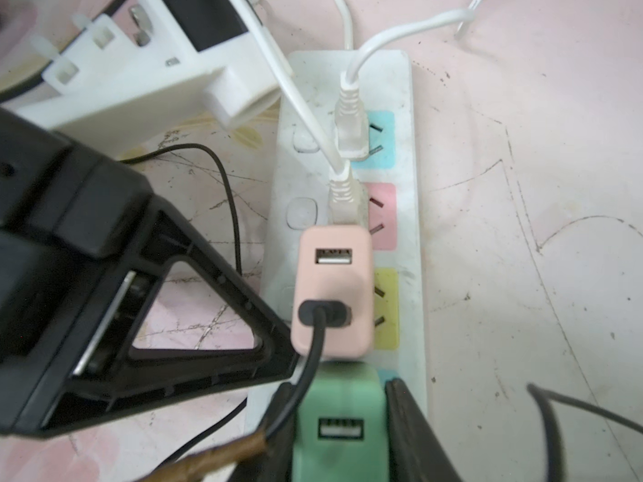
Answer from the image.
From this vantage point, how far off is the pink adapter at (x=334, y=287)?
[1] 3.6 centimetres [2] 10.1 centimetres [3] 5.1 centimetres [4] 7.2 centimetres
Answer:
2
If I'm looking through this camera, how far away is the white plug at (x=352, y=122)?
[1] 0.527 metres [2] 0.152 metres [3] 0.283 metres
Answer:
2
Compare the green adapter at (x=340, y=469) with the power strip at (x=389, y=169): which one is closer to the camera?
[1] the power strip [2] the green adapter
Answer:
2
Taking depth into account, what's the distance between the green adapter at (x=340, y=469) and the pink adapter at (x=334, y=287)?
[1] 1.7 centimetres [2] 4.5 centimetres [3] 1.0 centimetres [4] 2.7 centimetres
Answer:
2
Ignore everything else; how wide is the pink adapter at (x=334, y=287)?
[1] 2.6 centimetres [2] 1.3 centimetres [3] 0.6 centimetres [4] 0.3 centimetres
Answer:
1
